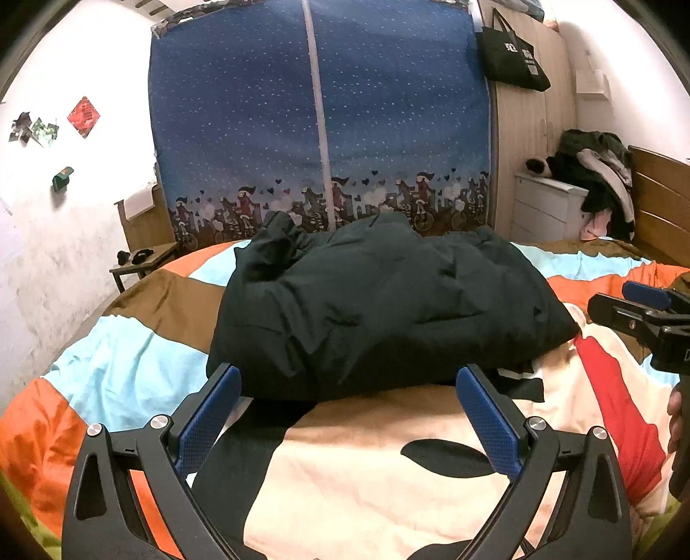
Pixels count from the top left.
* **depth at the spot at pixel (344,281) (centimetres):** 31
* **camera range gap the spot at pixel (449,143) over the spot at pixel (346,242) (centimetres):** 59
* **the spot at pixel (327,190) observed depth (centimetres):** 99
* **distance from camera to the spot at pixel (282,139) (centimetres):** 88
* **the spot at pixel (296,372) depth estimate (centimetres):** 27
